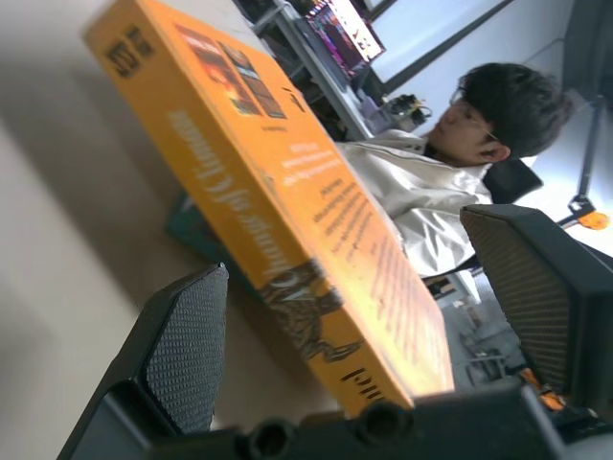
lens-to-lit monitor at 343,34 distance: 135.9 centimeters
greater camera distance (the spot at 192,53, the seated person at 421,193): the seated person at 421,193
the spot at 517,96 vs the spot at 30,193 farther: the spot at 517,96
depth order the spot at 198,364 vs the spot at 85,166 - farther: the spot at 85,166
